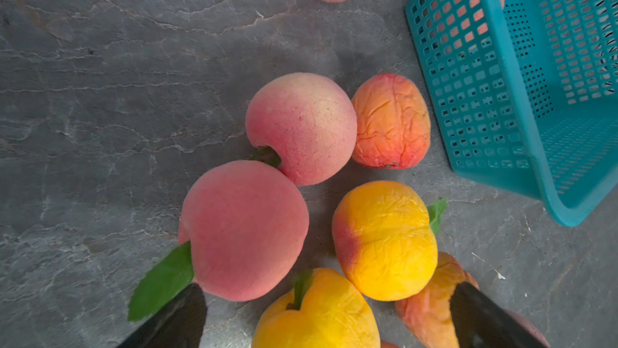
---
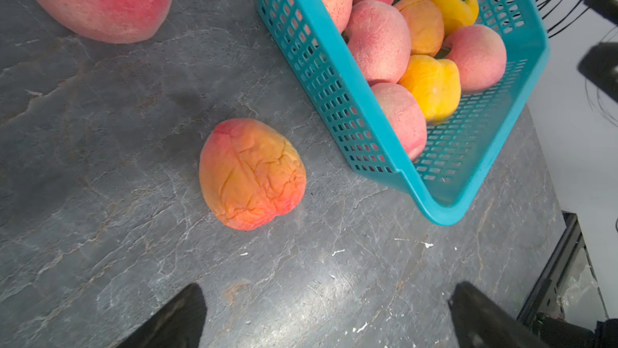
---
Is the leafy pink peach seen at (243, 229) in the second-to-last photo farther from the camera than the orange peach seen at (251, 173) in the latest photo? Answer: No.
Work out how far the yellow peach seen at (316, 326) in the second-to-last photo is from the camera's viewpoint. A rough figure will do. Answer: Around 14 cm.
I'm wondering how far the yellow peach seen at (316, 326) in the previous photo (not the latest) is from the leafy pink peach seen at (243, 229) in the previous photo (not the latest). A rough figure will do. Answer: Around 7 cm.
